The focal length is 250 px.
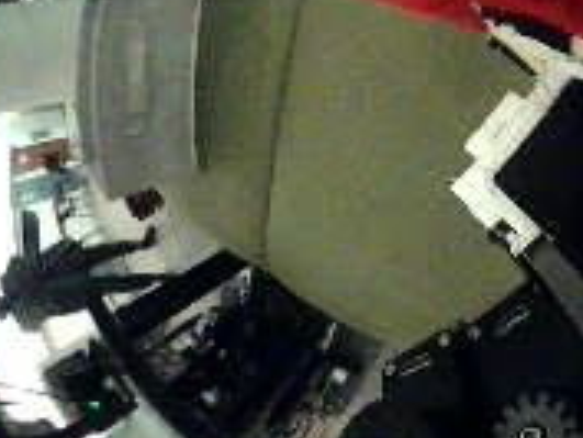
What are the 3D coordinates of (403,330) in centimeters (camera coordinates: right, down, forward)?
(14.2, 16.3, 31.4)

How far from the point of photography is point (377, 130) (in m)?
0.224

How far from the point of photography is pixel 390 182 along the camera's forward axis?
0.238 m

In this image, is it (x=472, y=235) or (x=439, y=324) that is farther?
(x=439, y=324)

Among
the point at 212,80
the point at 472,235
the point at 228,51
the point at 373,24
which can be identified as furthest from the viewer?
the point at 212,80

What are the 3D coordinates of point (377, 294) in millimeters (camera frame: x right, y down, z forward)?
(105, 103, 312)

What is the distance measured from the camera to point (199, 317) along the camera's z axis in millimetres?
1618

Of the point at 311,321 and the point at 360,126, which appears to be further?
the point at 311,321

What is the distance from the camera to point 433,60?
16.3 cm

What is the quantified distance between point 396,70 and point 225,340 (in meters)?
0.759

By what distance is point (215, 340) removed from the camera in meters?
0.673

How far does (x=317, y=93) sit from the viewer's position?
0.251m

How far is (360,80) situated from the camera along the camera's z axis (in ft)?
0.703

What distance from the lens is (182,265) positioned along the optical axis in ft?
6.668

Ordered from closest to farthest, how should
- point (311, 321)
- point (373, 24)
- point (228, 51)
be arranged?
point (373, 24) → point (228, 51) → point (311, 321)

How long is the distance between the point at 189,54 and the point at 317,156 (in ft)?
0.890

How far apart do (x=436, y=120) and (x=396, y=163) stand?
2.32 inches

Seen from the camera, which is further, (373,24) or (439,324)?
(439,324)

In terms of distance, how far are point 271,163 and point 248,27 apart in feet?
0.617

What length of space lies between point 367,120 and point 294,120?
9.5 cm

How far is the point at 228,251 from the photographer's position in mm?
589

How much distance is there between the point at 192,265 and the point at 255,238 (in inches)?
64.80

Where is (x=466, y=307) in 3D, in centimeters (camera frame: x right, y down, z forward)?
(19.2, 11.7, 24.1)
